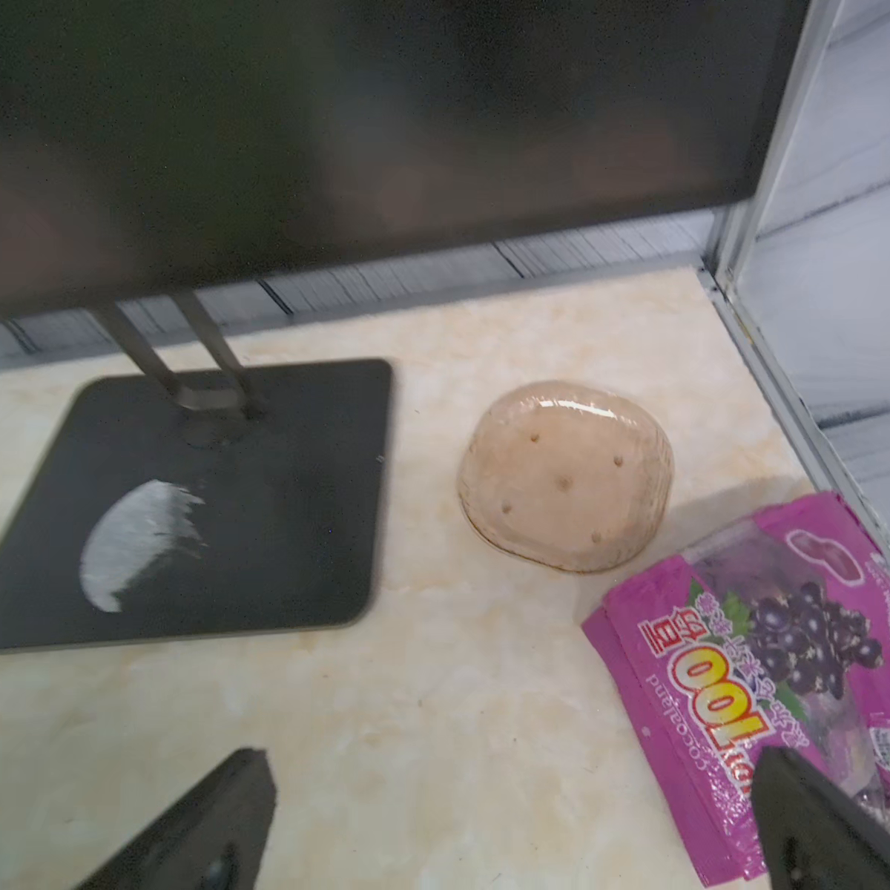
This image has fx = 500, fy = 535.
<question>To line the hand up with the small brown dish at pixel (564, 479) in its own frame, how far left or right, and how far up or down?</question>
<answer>30 mm to the right, 72 mm down</answer>
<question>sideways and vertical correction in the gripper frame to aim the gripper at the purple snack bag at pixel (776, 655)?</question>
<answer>117 mm to the right, 88 mm down</answer>
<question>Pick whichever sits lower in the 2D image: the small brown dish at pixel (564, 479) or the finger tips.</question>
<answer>The finger tips</answer>
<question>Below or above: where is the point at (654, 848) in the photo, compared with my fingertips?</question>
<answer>Below</answer>
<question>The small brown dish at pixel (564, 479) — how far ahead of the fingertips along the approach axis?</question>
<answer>About 234 mm</answer>
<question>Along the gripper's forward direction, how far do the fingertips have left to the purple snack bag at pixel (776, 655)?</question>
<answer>About 106 mm</answer>
